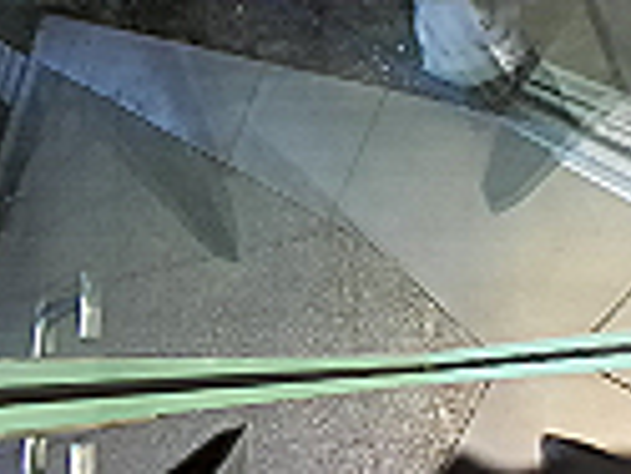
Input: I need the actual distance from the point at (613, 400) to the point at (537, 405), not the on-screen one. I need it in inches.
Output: Approximately 8.7in
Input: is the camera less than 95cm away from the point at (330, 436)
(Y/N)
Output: N
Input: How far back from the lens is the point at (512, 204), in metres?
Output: Approximately 1.005m
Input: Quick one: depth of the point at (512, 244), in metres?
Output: Approximately 1.013m
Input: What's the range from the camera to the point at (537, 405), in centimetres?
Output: Approximately 146.3cm
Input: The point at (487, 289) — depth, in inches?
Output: Approximately 40.1in
